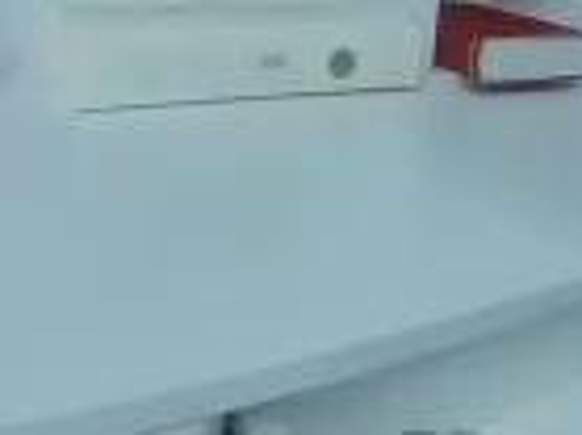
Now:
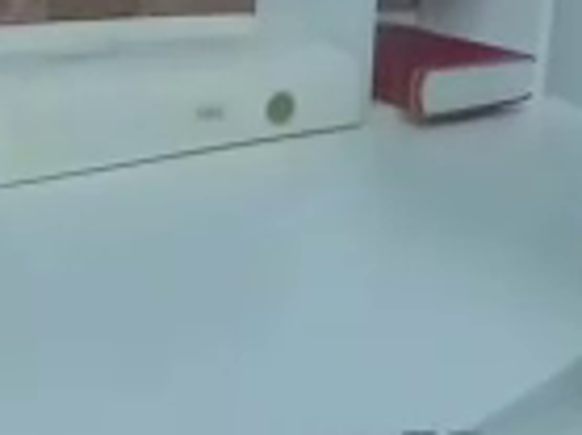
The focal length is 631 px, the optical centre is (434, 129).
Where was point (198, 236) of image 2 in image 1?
[247, 160]
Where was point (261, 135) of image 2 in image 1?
[323, 88]
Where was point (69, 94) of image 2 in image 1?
[149, 35]
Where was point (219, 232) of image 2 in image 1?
[267, 159]
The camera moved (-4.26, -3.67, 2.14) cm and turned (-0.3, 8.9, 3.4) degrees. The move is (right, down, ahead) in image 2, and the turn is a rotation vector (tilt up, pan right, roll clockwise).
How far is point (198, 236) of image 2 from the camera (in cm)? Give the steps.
Same point in image 1: (247, 160)
Lens distortion: too large to triangulate
Depth by eye ≈ 36.8 cm
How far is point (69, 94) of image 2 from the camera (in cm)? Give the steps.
Same point in image 1: (149, 35)
Lens distortion: too large to triangulate
Depth by eye ≈ 42.1 cm
